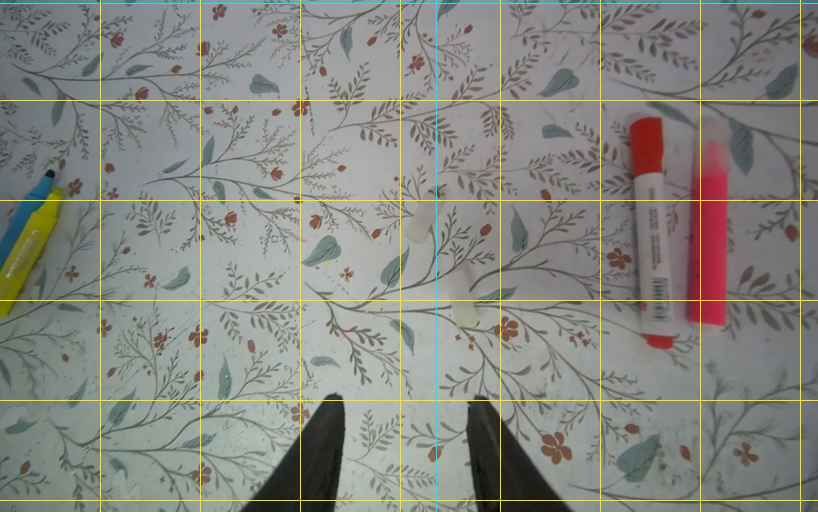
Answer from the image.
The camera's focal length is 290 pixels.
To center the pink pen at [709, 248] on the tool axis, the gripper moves 20 centimetres to the right and 1 centimetre up.
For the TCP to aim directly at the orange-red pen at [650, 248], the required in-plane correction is 17 centimetres to the right and 0 centimetres up.
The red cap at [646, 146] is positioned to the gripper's right.
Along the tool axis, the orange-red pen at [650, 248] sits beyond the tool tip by 11 centimetres.
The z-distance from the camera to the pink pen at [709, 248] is 18 centimetres.
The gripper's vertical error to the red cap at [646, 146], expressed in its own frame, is 6 centimetres up.
